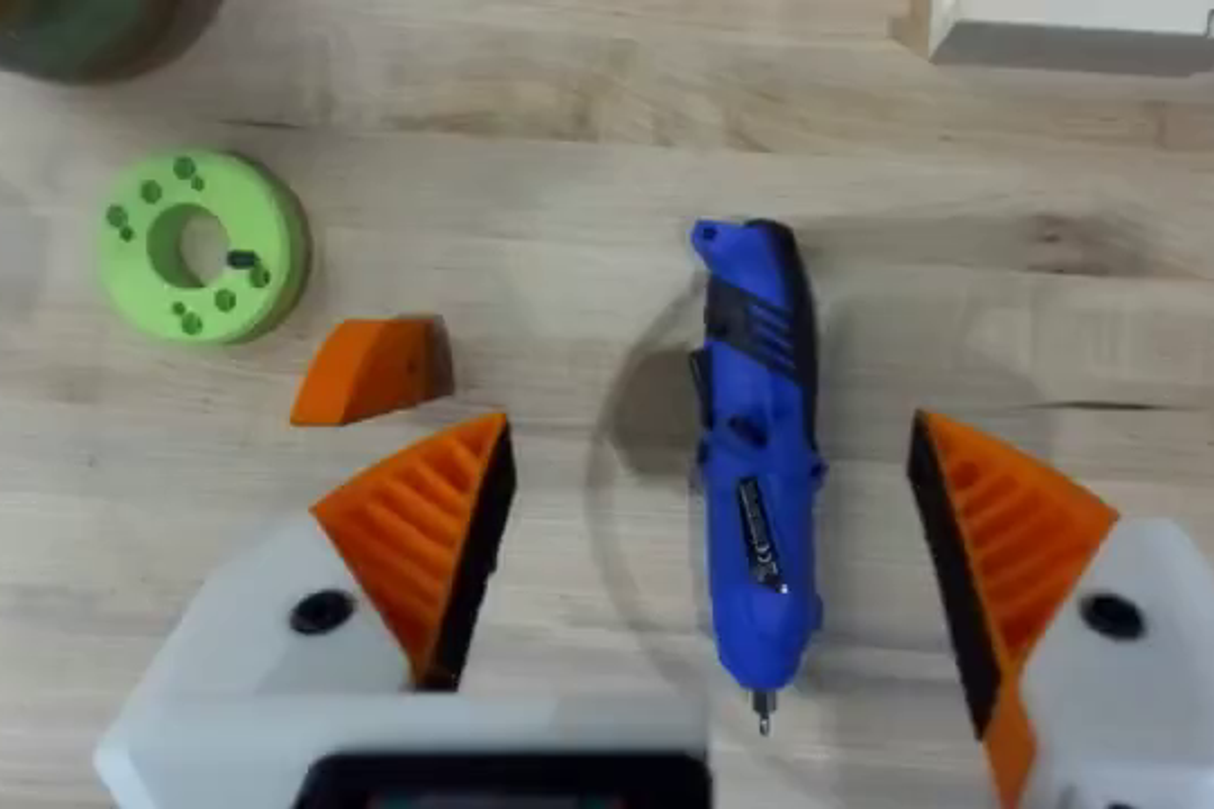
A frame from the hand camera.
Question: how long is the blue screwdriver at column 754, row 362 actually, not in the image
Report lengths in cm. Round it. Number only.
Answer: 21

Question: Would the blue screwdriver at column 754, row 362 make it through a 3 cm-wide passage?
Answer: no

